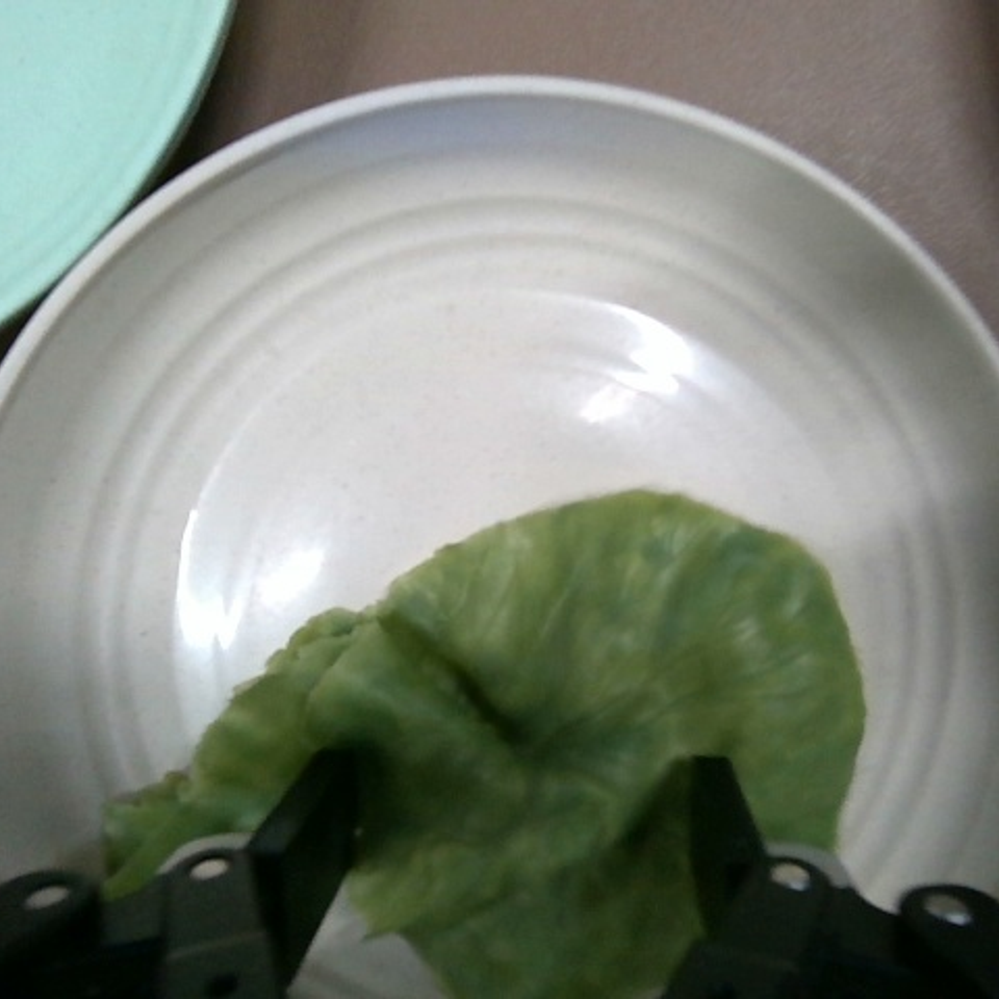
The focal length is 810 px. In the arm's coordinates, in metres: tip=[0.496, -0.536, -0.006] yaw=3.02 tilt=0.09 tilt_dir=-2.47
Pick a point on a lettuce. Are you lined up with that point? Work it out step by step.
Lettuce: at (567, 706)
Where the gripper would land: (522, 813)
Gap right in the picture ≈ 0.009 m
Gap up in the picture ≈ 0.028 m
Picture right, in the arm's axes = (cos(yaw), sin(yaw)) = (cos(3.02), sin(3.02)) = (-0.993, 0.121)
Picture up, in the arm's axes = (-sin(yaw), cos(yaw)) = (-0.121, -0.993)
Move = gap right × picture right + gap up × picture up = 0.009 × (-0.993, 0.121) + 0.028 × (-0.121, -0.993) = (-0.012, -0.027) m
Target = tip + move = (0.496, -0.536) + (-0.012, -0.027) = (0.484, -0.563) m
Length of the move = √((-0.012)² + (-0.027)²) = 0.030 m
Lined up (within 0.02 m)? 0.030 ≥ 0.02, so no
